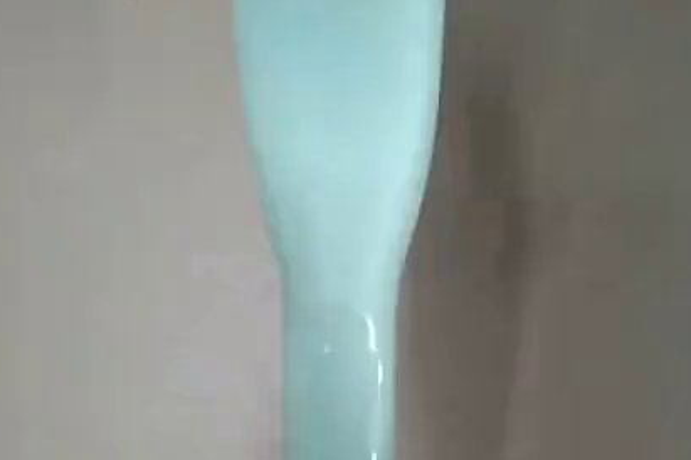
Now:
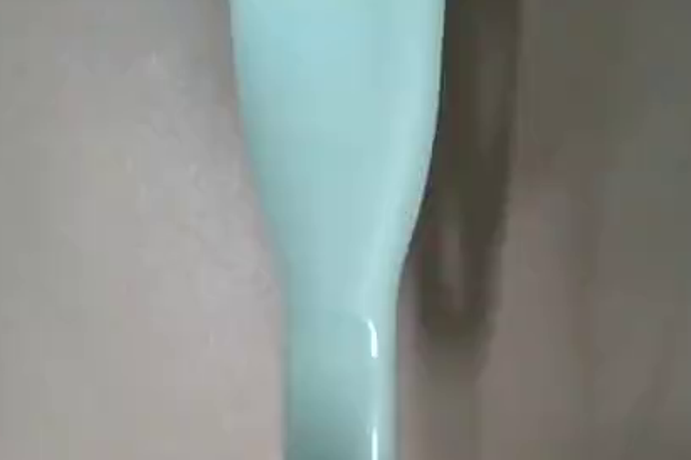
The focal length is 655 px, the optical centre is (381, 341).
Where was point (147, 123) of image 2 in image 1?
[23, 197]
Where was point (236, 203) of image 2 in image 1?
[78, 260]
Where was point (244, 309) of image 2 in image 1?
[76, 338]
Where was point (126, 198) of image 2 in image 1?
[2, 246]
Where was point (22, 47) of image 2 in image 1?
out of view
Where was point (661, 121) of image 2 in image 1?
hidden
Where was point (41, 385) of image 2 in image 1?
out of view
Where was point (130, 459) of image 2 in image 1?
out of view
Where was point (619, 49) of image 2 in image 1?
hidden
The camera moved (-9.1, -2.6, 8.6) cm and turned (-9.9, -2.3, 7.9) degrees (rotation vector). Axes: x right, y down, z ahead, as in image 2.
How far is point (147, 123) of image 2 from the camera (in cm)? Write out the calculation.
Same point in image 1: (23, 197)
Lens distortion: small
Corrected for the turn = (23, 197) rotated by (9.9, 2.3, -7.9) degrees = (16, 129)
Shift in x = 16 - 147 = -131 px
Pixels from centre = 16 - 381 = -365 px
Depth = (focal length * move right - pixels from centre * move ahead) / shift = (655 * (-9.1) - (-365) * 8.6) / (-131) = (-5960.5 - (-3139)) / (-131) = -2821.5 / (-131) = 21.5 cm
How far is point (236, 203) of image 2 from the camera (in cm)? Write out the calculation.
Same point in image 1: (78, 260)
Lens distortion: small
Corrected for the turn = (78, 260) rotated by (9.9, 2.3, -7.9) degrees = (84, 186)
Shift in x = 84 - 236 = -152 px
Pixels from centre = 84 - 381 = -297 px
Depth = (focal length * move right - pixels from centre * move ahead) / shift = (655 * (-9.1) - (-297) * 8.6) / (-152) = (-5960.5 - (-2554.2)) / (-152) = -3406.3 / (-152) = 22.4 cm
